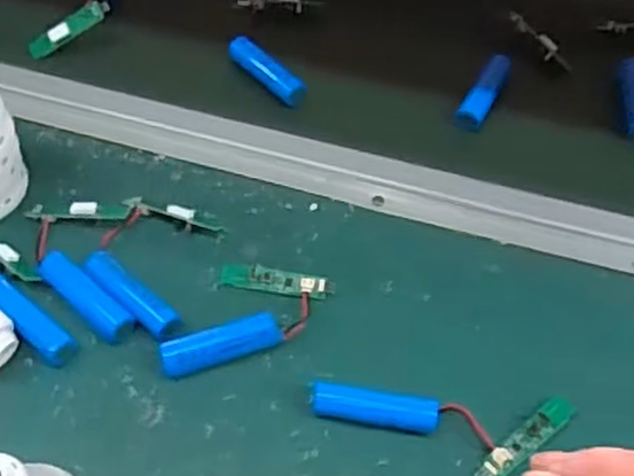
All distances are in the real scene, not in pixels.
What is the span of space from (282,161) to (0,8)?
0.863 feet

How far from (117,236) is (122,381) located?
9.5 centimetres

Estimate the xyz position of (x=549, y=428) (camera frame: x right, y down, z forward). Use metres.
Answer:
(0.126, 0.103, 0.434)

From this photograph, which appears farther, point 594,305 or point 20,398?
point 594,305

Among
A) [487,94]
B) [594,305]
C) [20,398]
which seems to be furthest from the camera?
[487,94]

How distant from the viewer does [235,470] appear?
423mm

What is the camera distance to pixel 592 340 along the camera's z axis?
0.480 m

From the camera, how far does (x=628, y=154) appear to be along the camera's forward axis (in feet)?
1.914

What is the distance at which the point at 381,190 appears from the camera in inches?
21.00

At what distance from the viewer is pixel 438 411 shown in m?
0.431

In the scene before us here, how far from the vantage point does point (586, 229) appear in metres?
0.517

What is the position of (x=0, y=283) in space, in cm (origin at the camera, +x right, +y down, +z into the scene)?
(-18.3, 2.7, 46.4)

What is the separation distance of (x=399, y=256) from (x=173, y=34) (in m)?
0.256

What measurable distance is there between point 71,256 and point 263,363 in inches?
5.34

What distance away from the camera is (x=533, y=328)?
18.98 inches

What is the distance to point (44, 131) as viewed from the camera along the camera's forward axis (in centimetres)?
55.3

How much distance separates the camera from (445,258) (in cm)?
50.2

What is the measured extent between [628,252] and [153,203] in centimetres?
30.4

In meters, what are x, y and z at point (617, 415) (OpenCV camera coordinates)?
(0.172, 0.102, 0.459)

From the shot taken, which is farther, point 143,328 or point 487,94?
point 487,94

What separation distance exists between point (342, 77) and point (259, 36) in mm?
74

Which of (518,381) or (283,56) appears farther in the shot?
(283,56)

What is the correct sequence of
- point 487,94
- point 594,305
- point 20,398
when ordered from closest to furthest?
point 20,398
point 594,305
point 487,94
